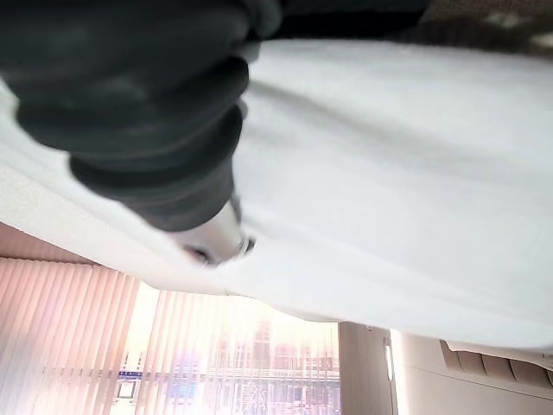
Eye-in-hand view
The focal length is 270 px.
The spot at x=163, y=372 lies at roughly 148.4 cm from the camera.
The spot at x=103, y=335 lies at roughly 156.2 cm from the camera.
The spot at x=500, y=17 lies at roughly 14.0 cm from the camera.
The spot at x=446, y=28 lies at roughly 14.0 cm from the camera.
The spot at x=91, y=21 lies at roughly 8.7 cm from the camera.
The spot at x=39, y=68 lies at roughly 9.8 cm from the camera.
